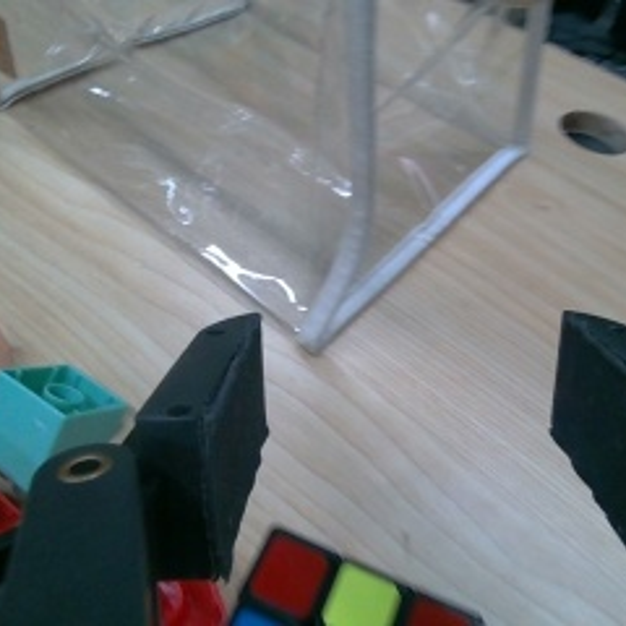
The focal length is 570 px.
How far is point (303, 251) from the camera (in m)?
0.28
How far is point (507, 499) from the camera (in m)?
0.21
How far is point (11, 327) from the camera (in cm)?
23.1
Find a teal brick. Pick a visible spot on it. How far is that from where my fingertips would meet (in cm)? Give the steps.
Where the fingertips would meet: at (407, 346), depth: about 11.2 cm
Teal brick: at (50, 410), depth: about 17.7 cm
Ahead = object depth - fingertip depth = 17.7 - 11.2 = 6.5 cm
Right of the fingertips: about -10.6 cm
Down from the fingertips: about 2.4 cm
Distance = sqrt(ahead^2 + right^2 + down^2) = sqrt(6.5^2 + (-10.6)^2 + 2.4^2) = 12.7 cm
